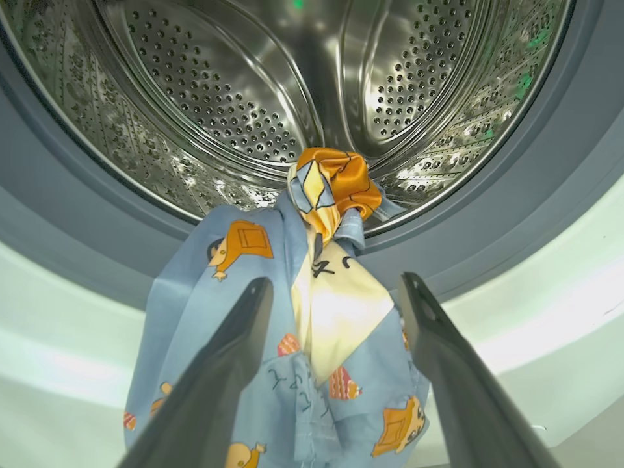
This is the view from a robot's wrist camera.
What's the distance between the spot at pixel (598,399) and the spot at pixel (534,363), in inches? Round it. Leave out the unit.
6

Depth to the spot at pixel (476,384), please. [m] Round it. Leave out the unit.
0.06

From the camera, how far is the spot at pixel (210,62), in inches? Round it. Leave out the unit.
16

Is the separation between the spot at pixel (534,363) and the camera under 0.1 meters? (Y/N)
N

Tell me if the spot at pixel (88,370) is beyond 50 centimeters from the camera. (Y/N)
N

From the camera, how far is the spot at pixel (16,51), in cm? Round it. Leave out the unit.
15

